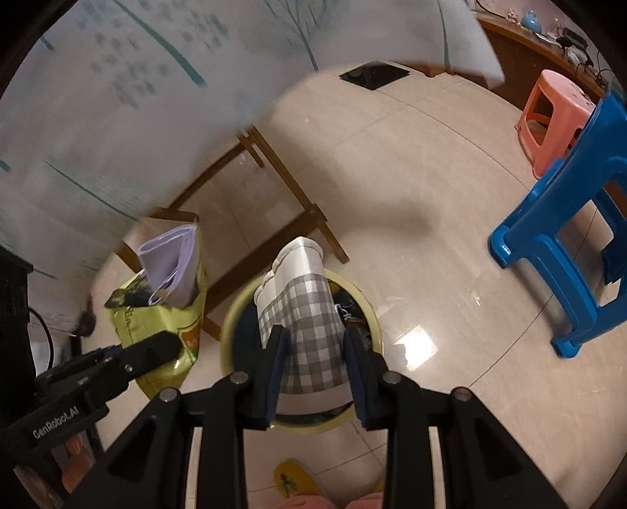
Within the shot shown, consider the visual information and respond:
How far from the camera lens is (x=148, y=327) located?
4.41 inches

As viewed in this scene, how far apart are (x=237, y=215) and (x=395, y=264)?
1.732 ft

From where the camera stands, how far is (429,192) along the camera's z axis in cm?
56.7

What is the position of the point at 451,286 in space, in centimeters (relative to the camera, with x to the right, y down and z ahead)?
(30.8, 3.7, 47.9)

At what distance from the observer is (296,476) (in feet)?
1.30

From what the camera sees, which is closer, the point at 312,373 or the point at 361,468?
the point at 312,373

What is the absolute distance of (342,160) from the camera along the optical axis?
697 mm

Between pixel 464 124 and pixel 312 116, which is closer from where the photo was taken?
pixel 464 124

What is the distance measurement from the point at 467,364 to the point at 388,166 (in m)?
0.56

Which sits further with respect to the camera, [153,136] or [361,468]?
[361,468]

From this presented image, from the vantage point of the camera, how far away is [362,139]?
703 mm

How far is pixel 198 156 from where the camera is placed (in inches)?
5.79

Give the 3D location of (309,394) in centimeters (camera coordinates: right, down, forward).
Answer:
(-0.2, 6.2, 10.8)

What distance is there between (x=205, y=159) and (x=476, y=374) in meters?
0.58

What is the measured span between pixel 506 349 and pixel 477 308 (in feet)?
0.41

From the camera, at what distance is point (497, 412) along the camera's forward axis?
1.114 feet

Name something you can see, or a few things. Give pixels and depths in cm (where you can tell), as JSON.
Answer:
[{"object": "grey checked paper cup", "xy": [301, 321], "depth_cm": 10.9}, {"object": "folded white paper", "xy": [173, 261]}]

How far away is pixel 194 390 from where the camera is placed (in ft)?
1.97
